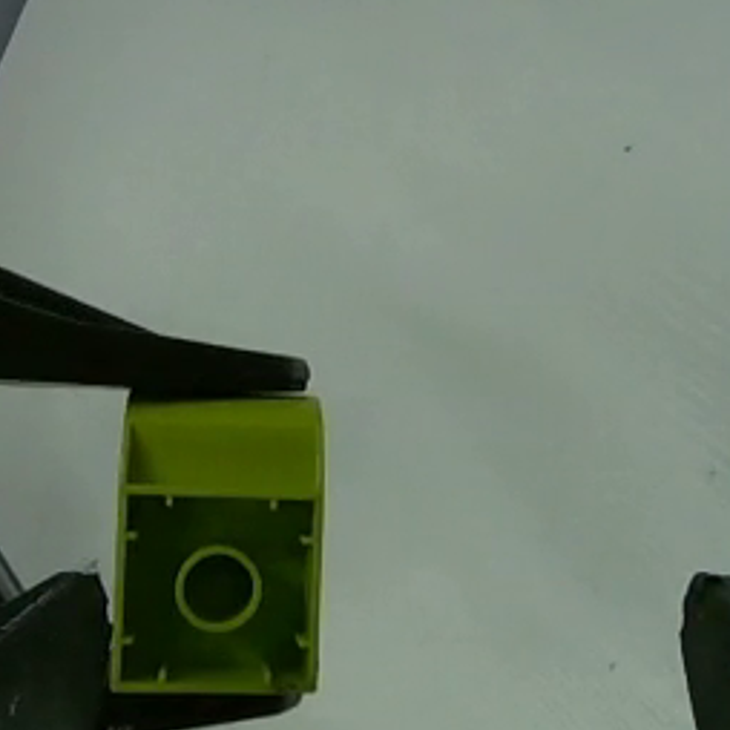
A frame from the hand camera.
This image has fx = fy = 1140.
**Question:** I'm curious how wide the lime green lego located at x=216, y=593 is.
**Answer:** My estimate is 3.0 cm.

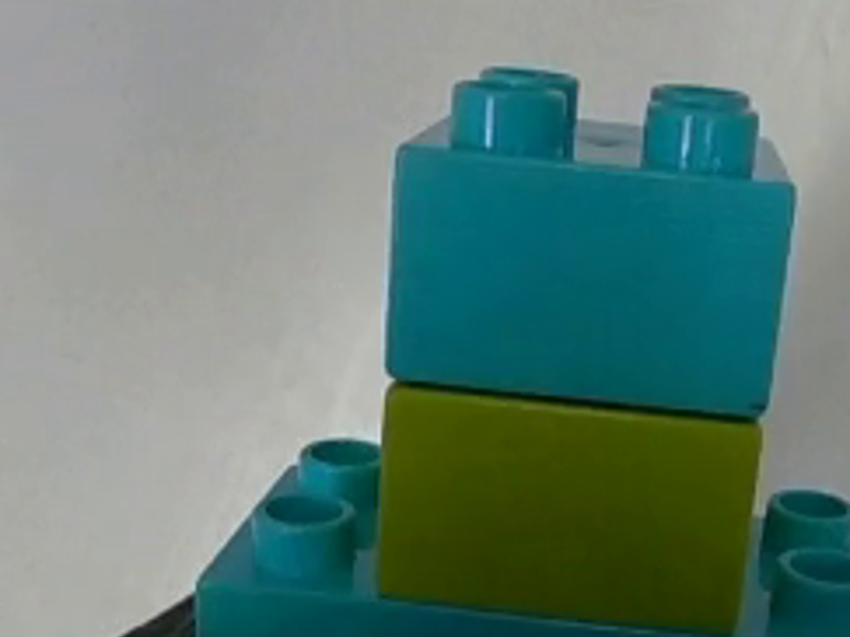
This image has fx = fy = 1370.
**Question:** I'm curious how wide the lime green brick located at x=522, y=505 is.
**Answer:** My estimate is 1.9 cm.

